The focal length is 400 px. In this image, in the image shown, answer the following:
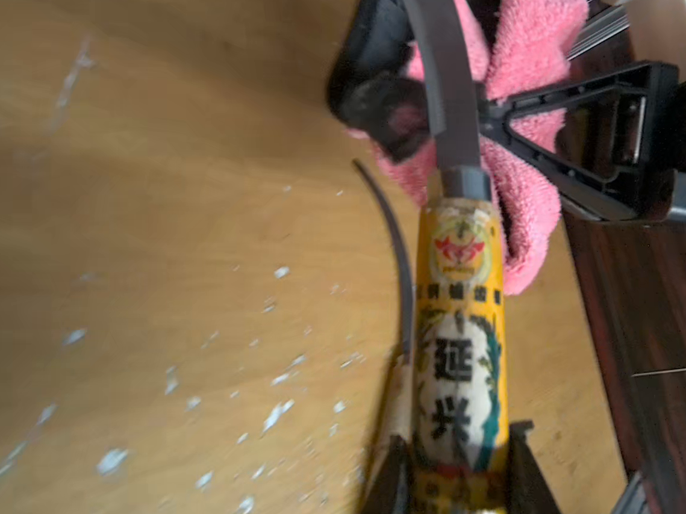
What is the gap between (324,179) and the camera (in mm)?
328

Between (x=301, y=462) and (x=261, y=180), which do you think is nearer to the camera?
(x=301, y=462)

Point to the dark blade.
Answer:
(433, 31)

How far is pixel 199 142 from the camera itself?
0.27 meters

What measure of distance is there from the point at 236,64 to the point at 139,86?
69 mm

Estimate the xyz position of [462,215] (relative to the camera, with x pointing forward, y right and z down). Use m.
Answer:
(0.083, 0.026, -0.008)

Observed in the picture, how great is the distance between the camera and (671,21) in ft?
0.49

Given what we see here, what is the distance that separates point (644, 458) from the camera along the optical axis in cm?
57.1

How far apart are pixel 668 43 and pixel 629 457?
2.202 feet

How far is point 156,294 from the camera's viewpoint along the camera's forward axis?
23.8 centimetres

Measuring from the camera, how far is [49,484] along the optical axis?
0.653ft

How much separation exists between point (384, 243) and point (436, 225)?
266mm

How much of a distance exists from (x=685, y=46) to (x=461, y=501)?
19.9 centimetres

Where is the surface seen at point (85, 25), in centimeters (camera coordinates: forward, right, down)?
(25.1, -13.0, -11.6)

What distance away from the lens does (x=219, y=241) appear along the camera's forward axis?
0.27m

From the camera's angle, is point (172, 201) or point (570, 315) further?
point (570, 315)

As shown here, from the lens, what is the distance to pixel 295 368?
0.897 feet

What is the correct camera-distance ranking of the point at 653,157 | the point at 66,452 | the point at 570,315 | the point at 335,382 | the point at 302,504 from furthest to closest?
the point at 570,315
the point at 335,382
the point at 302,504
the point at 66,452
the point at 653,157
